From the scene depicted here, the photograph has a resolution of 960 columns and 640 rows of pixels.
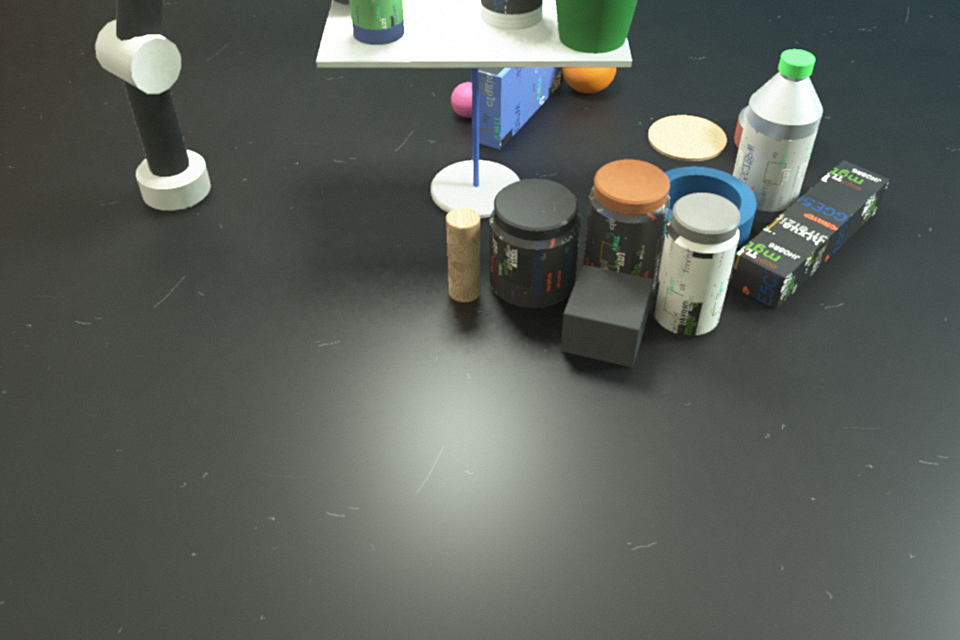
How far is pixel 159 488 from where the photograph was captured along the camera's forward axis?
2.378 feet

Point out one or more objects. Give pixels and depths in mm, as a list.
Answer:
- jar [534,243]: 811 mm

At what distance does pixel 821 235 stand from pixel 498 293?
1.017 ft

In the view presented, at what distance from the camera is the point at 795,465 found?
73.8cm

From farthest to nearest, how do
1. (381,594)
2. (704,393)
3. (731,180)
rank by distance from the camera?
(731,180), (704,393), (381,594)

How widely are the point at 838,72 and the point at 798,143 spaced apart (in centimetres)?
34.9

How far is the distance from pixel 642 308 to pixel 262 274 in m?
0.37

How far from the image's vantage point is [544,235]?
0.81 metres

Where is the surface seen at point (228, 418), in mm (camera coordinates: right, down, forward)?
(-209, 82, 775)

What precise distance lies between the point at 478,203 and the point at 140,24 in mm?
363

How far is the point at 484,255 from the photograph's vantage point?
0.92 metres

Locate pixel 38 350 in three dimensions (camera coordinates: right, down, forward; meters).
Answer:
(-0.394, 0.027, 0.832)

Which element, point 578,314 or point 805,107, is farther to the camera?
point 805,107

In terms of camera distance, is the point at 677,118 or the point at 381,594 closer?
the point at 381,594

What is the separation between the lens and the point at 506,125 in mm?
1046

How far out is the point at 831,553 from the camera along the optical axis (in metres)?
0.68

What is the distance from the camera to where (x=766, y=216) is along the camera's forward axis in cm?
95.2

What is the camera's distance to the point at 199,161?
981 millimetres
